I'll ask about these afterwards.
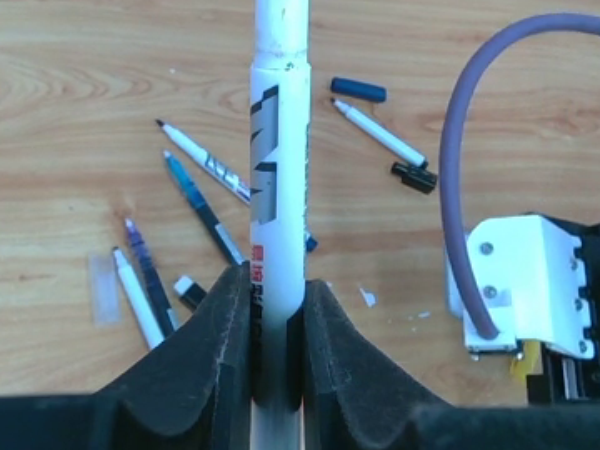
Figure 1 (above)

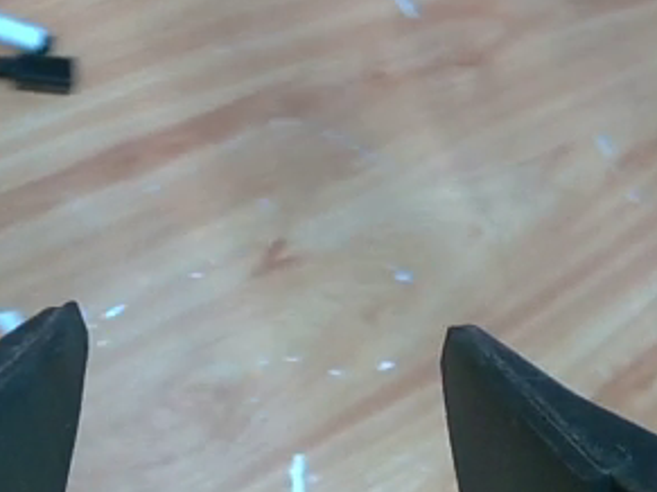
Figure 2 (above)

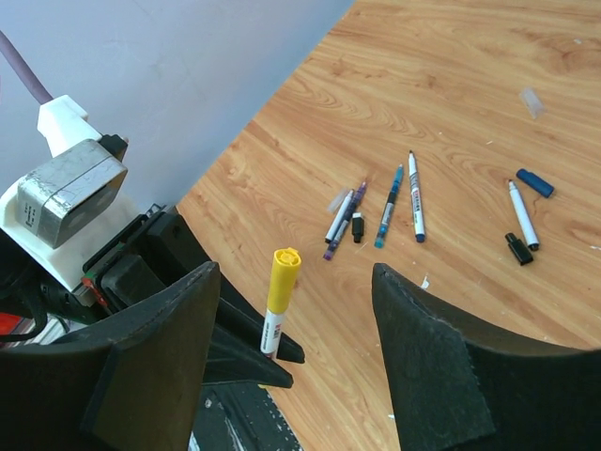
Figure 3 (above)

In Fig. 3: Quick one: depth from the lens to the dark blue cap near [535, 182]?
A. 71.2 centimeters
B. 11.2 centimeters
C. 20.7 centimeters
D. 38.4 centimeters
D

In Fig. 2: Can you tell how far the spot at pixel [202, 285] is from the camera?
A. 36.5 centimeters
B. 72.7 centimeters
A

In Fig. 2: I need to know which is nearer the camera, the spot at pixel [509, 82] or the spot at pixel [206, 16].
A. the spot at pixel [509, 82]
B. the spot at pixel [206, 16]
B

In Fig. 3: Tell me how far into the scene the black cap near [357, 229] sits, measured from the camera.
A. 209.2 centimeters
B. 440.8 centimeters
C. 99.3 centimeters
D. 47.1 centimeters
D

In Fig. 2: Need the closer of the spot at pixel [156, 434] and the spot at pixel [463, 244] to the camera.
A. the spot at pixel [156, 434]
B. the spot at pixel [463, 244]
A

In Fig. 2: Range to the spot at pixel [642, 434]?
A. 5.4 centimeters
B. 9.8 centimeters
B

